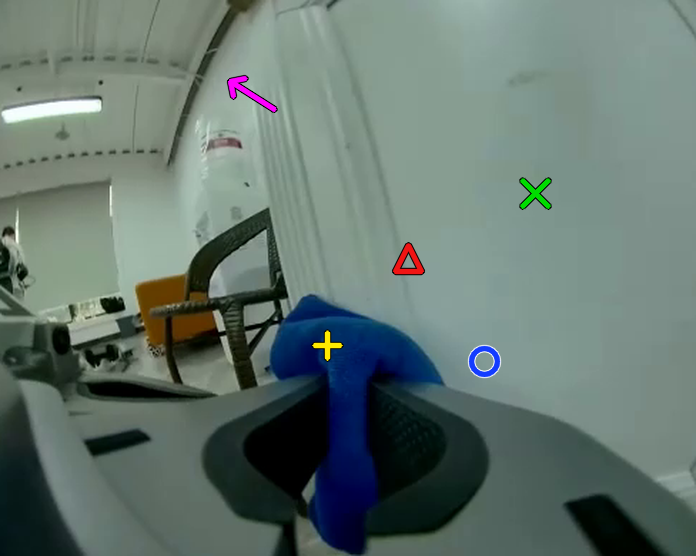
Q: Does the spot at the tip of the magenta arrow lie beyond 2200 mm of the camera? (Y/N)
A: N
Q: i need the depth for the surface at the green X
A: 67 mm
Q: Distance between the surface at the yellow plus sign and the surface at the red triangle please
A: 60 mm
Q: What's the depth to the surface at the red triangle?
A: 108 mm
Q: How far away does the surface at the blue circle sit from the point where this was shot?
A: 95 mm
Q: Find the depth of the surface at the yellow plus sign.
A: 103 mm
